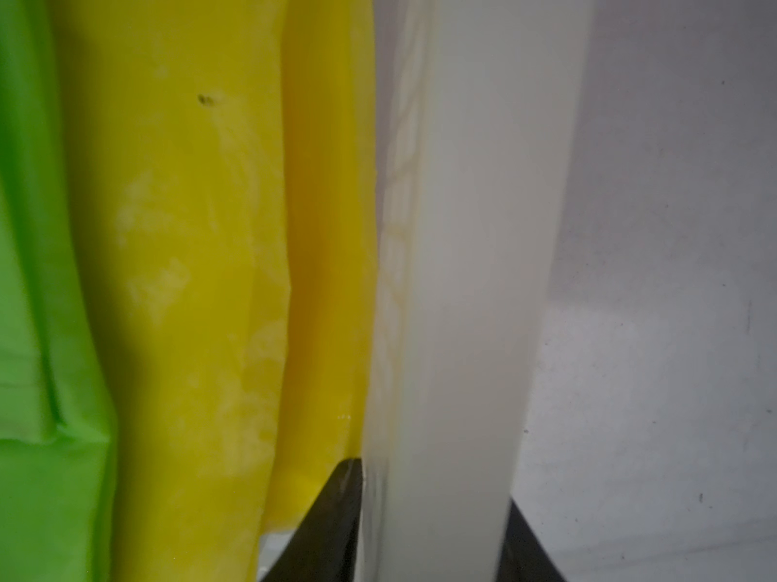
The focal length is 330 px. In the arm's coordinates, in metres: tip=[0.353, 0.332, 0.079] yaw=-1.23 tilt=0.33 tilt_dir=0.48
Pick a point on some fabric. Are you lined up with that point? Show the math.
Fabric: pixel (37, 415)
Where the gripper would land: (426, 386)
Error right in the picture: about -0.121 m
Error up in the picture: about 0.012 m (measured parallel to the ground, though from here the point appears below the landing spot)
Picture right, in the arm's axes = (cos(yaw), sin(yaw)) = (cos(-1.23), sin(-1.23)) = (0.334, -0.942)
Picture up, in the arm's axes = (-sin(yaw), cos(yaw)) = (0.942, 0.334)
Move = error right * picture right + error up * picture up = -0.121 * (0.334, -0.942) + 0.012 * (0.942, 0.334) = (-0.029, 0.118) m
Target = tip + move = (0.353, 0.332) + (-0.029, 0.118) = (0.324, 0.450) m
Length of the move = sqrt((-0.029)^2 + 0.118^2) = 0.122 m
Lined up (within 0.02 m)? 0.122 >= 0.02, so no
